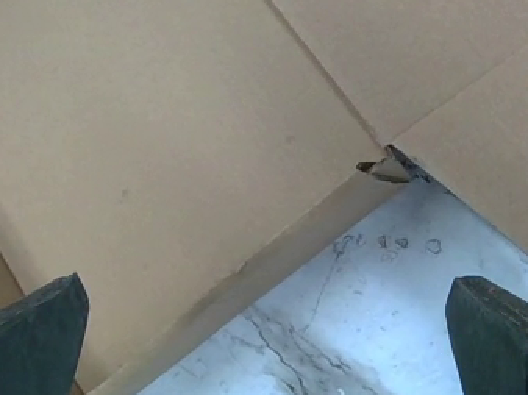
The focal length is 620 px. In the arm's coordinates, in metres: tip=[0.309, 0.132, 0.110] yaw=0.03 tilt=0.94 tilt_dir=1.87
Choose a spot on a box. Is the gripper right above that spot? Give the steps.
Box: at (119, 60)
Where the gripper would land: (360, 261)
Offset right in the picture ≈ -0.108 m
Offset up in the picture ≈ 0.088 m
Picture right, in the arm's axes = (cos(yaw), sin(yaw)) = (cos(0.03), sin(0.03)) = (1.000, 0.030)
Picture up, in the arm's axes = (-sin(yaw), cos(yaw)) = (-0.030, 1.000)
Move = offset right × picture right + offset up × picture up = -0.108 × (1.000, 0.030) + 0.088 × (-0.030, 1.000) = (-0.111, 0.085) m
Target = tip + move = (0.309, 0.132) + (-0.111, 0.085) = (0.198, 0.217) m
Distance to move = √((-0.111)² + 0.085²) = 0.140 m
Lined up (within 0.02 m)? 0.140 ≥ 0.02, so no
